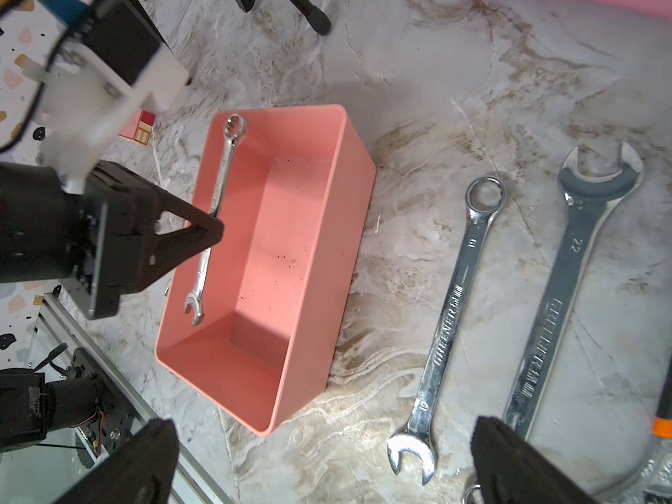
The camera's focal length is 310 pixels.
Query: How far would I have to move to get from point (375, 43) to point (386, 380) in a straight line, in metres? Just the number.
Result: 0.305
Query: What's the straight distance from point (30, 223) over to point (492, 219), in metres? Just the number.
Result: 0.283
Query: What depth does the camera see point (386, 380) at, in metres? Just the number.
Result: 0.267
Query: Between point (30, 223) and point (492, 219), which is nearer the lens?
Result: point (30, 223)
Query: Give me the range from the camera to point (23, 182). [metres] Just the number.
Result: 0.141
Query: Depth to point (610, 499), please. [metres] Just the number.
Result: 0.186
